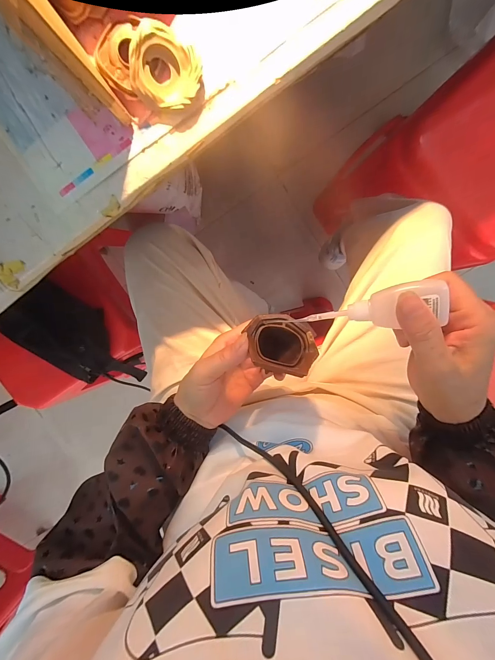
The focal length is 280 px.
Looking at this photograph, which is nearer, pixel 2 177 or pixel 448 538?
pixel 448 538

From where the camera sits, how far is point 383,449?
232 millimetres

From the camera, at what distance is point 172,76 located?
8.59 inches

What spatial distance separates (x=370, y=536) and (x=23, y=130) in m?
0.389

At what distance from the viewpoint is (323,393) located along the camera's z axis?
345 mm

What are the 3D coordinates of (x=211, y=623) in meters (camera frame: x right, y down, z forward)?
(-0.018, 0.146, 0.141)

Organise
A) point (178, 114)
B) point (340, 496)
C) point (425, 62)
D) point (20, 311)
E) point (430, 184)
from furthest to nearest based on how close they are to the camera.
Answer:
1. point (425, 62)
2. point (430, 184)
3. point (20, 311)
4. point (178, 114)
5. point (340, 496)

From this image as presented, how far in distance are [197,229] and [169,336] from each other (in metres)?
0.622

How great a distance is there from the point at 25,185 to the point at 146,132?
112mm

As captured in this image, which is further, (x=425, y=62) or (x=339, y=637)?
(x=425, y=62)

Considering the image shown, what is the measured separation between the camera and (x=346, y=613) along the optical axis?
0.468ft

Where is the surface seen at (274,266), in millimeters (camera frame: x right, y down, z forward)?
(89, -211, 941)

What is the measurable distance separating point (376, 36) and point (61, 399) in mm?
1207

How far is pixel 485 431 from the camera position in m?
0.218

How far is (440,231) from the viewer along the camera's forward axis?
0.382 meters

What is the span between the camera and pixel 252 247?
36.58 inches

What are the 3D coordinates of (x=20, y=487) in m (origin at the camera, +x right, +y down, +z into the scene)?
(-0.917, 0.636, 1.144)

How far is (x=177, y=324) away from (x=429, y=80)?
105.1 cm

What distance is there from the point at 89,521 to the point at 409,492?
285 millimetres

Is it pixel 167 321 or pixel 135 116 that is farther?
pixel 167 321

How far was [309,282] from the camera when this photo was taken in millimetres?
933

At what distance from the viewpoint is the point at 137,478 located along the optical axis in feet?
0.883

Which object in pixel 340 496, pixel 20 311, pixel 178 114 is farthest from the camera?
pixel 20 311
